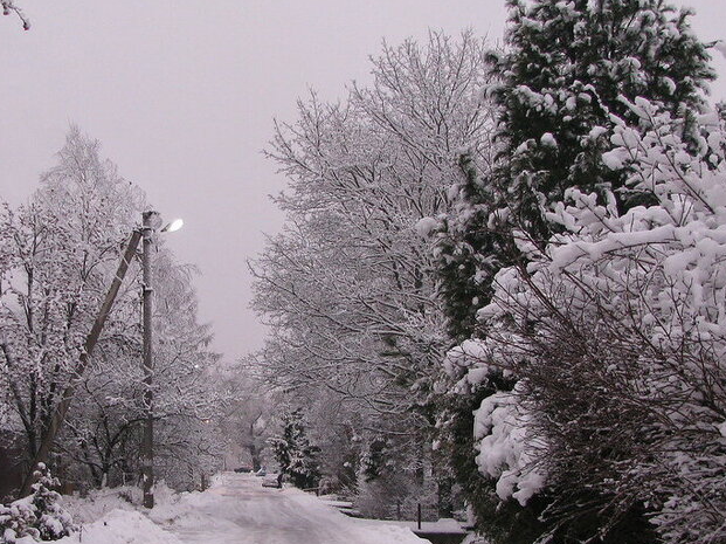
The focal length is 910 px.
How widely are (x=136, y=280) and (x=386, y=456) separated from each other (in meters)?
9.92

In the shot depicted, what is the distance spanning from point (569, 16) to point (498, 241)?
96.2 inches

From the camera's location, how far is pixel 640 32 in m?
9.57

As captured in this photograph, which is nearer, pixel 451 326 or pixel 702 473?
pixel 702 473

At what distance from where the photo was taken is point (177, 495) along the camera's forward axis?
32275 millimetres

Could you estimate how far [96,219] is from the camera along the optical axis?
24.2m

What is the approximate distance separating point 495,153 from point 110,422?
67.7 ft

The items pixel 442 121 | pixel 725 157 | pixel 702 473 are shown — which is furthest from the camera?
pixel 442 121

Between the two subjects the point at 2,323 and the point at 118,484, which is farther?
the point at 118,484

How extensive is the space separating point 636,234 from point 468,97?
630 inches

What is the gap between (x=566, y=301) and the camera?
239 inches

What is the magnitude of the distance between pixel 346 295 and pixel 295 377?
3.09 metres

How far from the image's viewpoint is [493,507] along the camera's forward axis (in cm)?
839

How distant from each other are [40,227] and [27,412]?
464 cm

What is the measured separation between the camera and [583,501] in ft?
22.4

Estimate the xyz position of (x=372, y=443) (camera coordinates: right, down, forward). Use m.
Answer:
(0.33, 6.26, 32.84)

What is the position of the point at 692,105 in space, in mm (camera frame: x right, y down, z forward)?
(3345, -1683, 9488)

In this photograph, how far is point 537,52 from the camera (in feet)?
32.5

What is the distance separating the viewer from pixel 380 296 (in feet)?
63.6

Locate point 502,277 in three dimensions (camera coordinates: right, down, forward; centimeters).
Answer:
(109, 5, 724)

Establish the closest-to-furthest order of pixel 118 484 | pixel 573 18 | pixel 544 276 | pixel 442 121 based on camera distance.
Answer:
pixel 544 276 < pixel 573 18 < pixel 442 121 < pixel 118 484

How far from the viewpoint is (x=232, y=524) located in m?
26.9

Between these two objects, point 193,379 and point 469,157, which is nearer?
point 469,157
